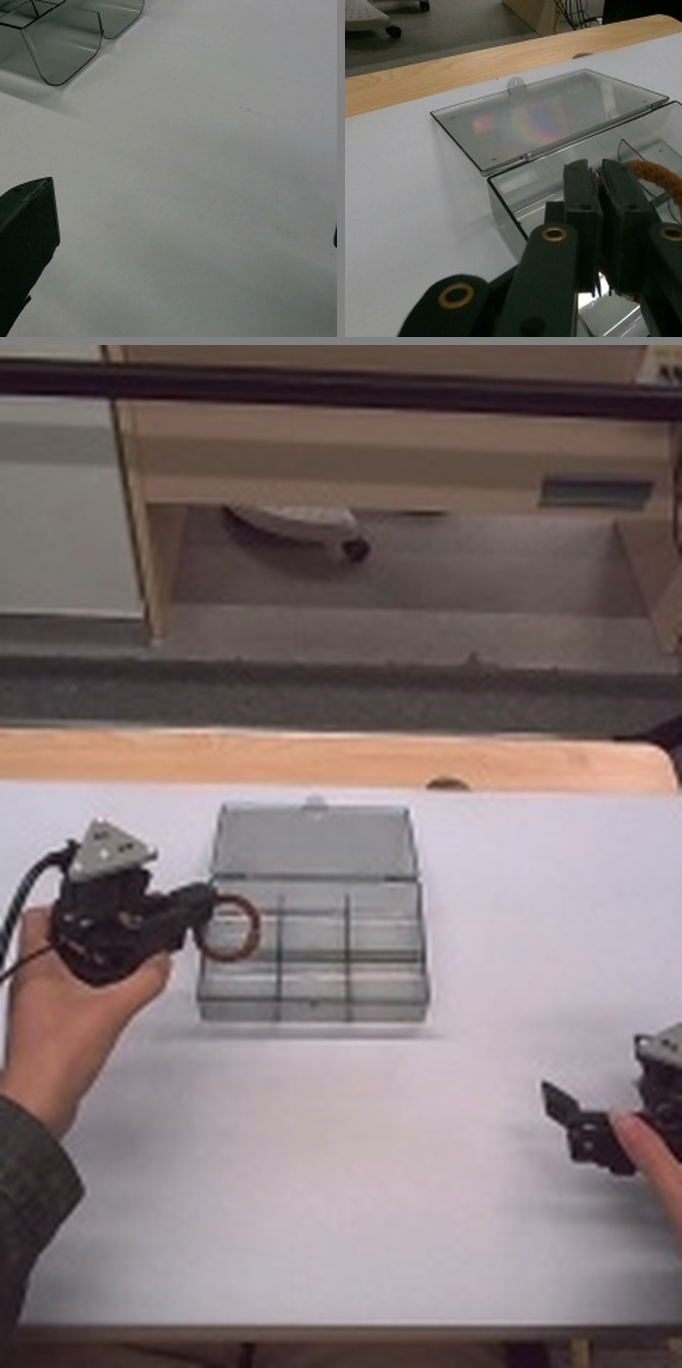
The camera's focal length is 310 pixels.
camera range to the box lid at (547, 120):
273 mm
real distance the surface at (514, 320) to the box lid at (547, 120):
236 mm
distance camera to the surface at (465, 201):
234 mm
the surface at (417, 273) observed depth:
200 mm
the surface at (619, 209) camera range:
77 mm
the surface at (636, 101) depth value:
250 mm
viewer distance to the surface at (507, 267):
200 mm
